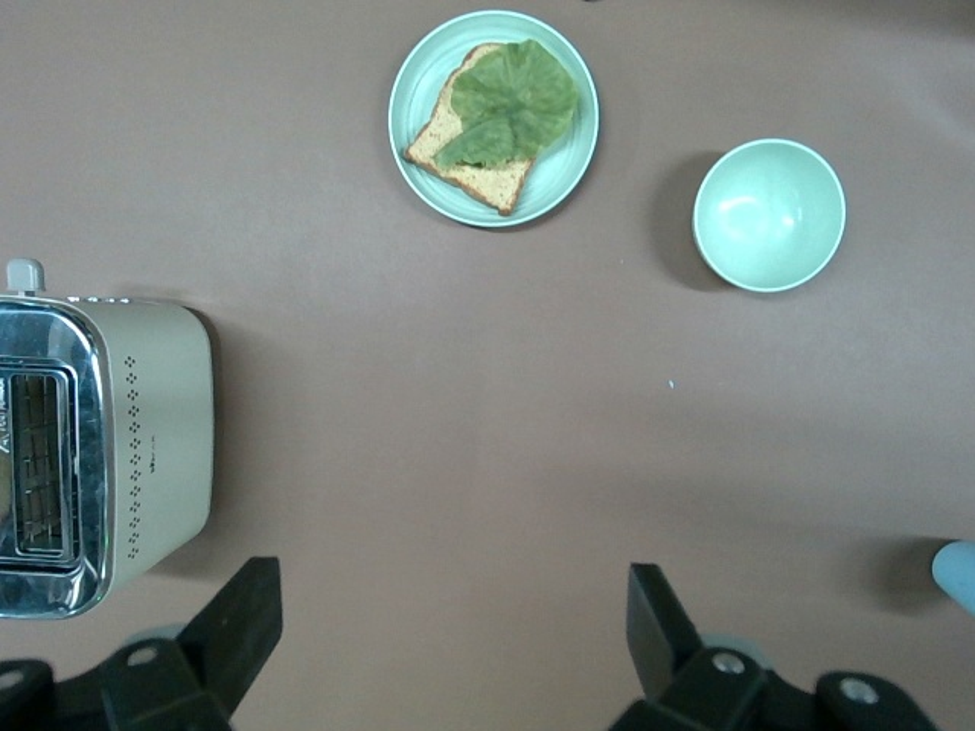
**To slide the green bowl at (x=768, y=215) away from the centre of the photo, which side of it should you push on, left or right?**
left

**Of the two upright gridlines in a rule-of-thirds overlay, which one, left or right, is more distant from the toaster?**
right

